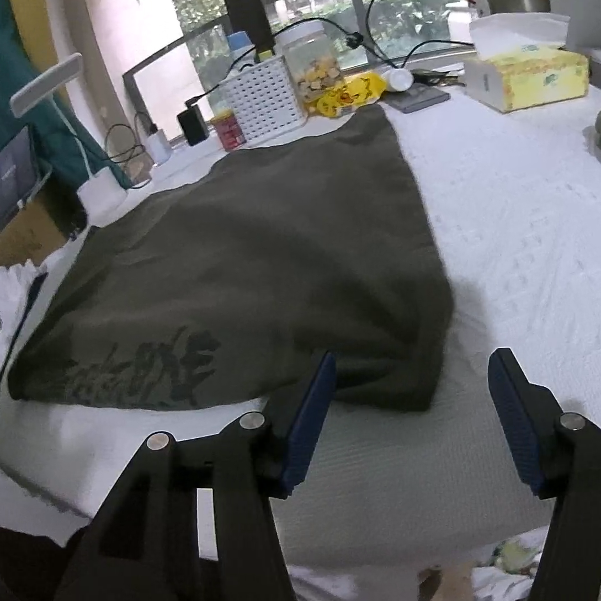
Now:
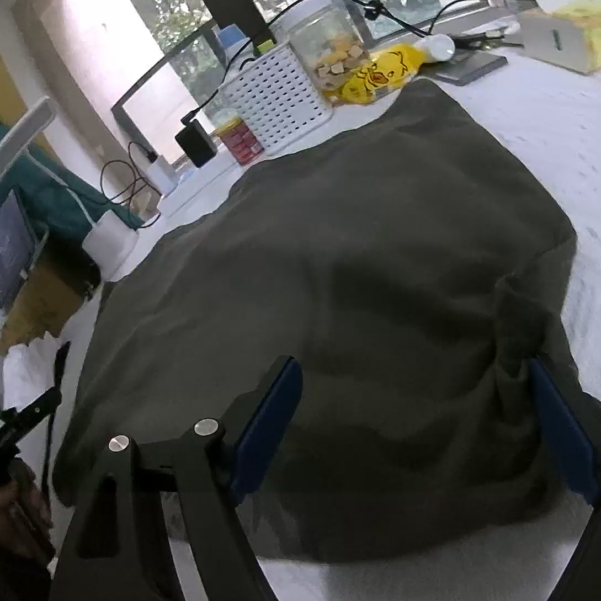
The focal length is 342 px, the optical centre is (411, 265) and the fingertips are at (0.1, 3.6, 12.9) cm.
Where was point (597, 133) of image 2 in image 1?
[480, 157]
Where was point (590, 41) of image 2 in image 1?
[508, 85]
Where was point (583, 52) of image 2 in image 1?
[501, 94]
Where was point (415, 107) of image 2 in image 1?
[358, 125]
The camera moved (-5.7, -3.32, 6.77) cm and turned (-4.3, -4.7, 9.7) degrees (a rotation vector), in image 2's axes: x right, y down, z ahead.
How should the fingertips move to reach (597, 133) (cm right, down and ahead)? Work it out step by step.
In image 1: (480, 157)
Lens distortion: too large to triangulate
Depth by eye ≈ 18.0 cm
Right of the camera ≈ 11.7 cm
Down from the camera ≈ -8.3 cm
Offset = (right, down, depth) - fingertips = (11.7, -8.3, 18.0) - (0.1, 3.6, 12.9) = (11.6, -11.9, 5.1) cm
Between the fingers? no
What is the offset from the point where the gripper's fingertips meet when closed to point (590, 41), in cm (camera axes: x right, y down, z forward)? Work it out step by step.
In image 1: (508, 85)
Lens distortion: too large to triangulate
Depth by eye ≈ 19.8 cm
Right of the camera ≈ 14.1 cm
Down from the camera ≈ -17.6 cm
Offset = (right, down, depth) - fingertips = (14.1, -17.6, 19.8) - (0.1, 3.6, 12.9) = (14.0, -21.2, 6.9) cm
Between the fingers? no
